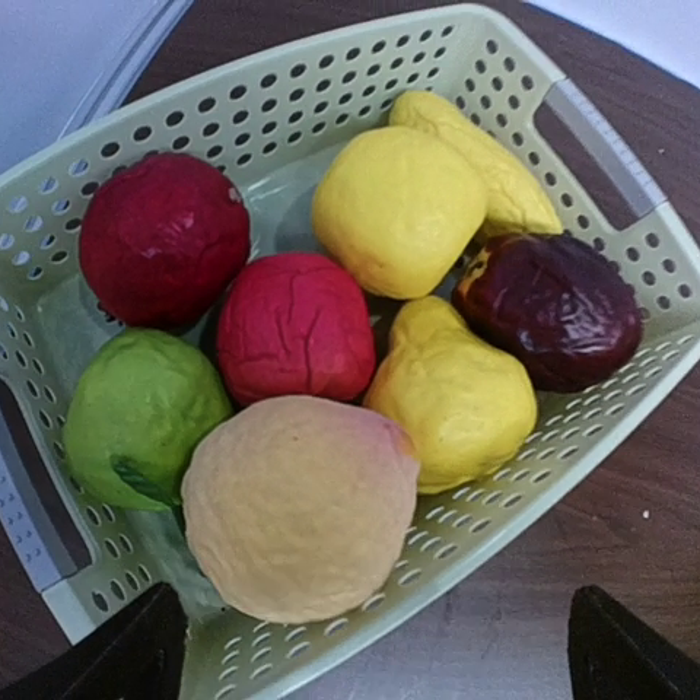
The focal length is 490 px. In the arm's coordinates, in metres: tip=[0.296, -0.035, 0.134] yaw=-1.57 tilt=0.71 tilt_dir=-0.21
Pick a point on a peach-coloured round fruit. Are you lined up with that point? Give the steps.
Peach-coloured round fruit: at (301, 503)
Going straight down, the gripper lands at: (353, 587)
Gap right in the picture: about -0.015 m
Gap up in the picture: about 0.024 m
Picture right, in the arm's axes = (cos(yaw), sin(yaw)) = (cos(-1.57), sin(-1.57)) = (0.001, -1.000)
Picture up, in the arm's axes = (-sin(yaw), cos(yaw)) = (1.000, 0.001)
Move = gap right * picture right + gap up * picture up = -0.015 * (0.001, -1.000) + 0.024 * (1.000, 0.001) = (0.024, 0.015) m
New position = tip + move = (0.296, -0.035) + (0.024, 0.015) = (0.320, -0.020) m
Length of the move = sqrt(0.024^2 + 0.015^2) = 0.028 m
Lined up (within 0.02 m)? 0.028 >= 0.02, so no
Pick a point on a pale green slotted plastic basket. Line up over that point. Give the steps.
Pale green slotted plastic basket: at (330, 67)
Going straight down, the gripper lands at: (353, 587)
Gap right in the picture: about -0.013 m
Gap up in the picture: about 0.213 m
Picture right, in the arm's axes = (cos(yaw), sin(yaw)) = (cos(-1.57), sin(-1.57)) = (0.001, -1.000)
Picture up, in the arm's axes = (-sin(yaw), cos(yaw)) = (1.000, 0.001)
Move = gap right * picture right + gap up * picture up = -0.013 * (0.001, -1.000) + 0.213 * (1.000, 0.001) = (0.213, 0.013) m
New position = tip + move = (0.296, -0.035) + (0.213, 0.013) = (0.509, -0.022) m
Length of the move = sqrt(0.213^2 + 0.013^2) = 0.213 m
Lined up already (within 0.02 m)? 0.213 >= 0.02, so no
